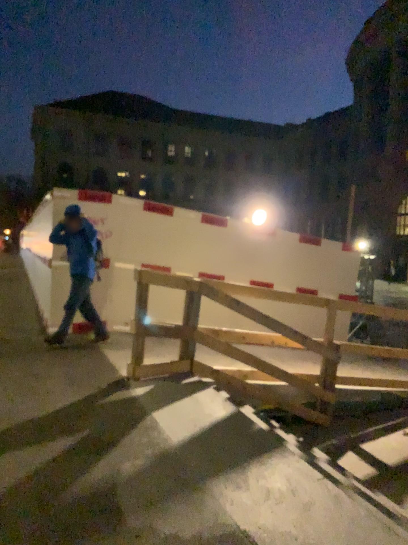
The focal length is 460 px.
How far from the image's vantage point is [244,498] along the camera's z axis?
95.4 inches

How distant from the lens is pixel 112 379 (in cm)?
442

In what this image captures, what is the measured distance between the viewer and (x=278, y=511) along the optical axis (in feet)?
7.59

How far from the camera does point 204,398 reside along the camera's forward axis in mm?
3934

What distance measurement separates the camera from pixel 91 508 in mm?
2316

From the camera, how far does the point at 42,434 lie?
3.18 metres

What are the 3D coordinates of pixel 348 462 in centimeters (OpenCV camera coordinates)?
(140, 188, 441)

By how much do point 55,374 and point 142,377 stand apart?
873mm

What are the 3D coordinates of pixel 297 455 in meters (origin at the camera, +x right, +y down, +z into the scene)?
(0.62, 1.24, 3.01)

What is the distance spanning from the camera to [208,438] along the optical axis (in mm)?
3143

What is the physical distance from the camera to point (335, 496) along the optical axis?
2.47 metres

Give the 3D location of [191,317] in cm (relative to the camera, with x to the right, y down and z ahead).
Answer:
(-12, 53, 475)

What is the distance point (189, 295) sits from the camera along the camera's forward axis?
470 centimetres

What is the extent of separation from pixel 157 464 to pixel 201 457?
11.2 inches

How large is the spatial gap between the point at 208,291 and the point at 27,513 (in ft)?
9.07
